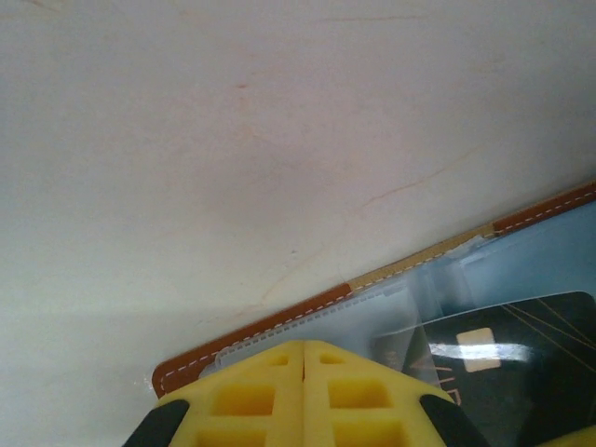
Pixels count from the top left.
does pixel (290, 351) exceed 4 cm in distance from the camera
Return a boolean.
True
How far off is pixel (535, 129) from whoever took this picture (cm)? Roughly is fine.
Close to 10 cm.
Looking at this photo, what's the depth of pixel (74, 239) (cm)? Roughly is fine.
Pixel (74, 239) sits about 9 cm away.
Now find how far pixel (541, 365) is from pixel (74, 239). Measure in cm. Roughly is fine.
Around 13 cm, point to point.
Pixel (306, 154): more than 5 cm from the lens or not? Return a boolean.
True
Estimate the distance that separates pixel (535, 129) and pixel (426, 316). Measure in cm. Roughly is fine.
Close to 6 cm.
Between pixel (306, 154) and pixel (290, 351), how far is it (cm)? Roughly is fine.
5 cm or so.
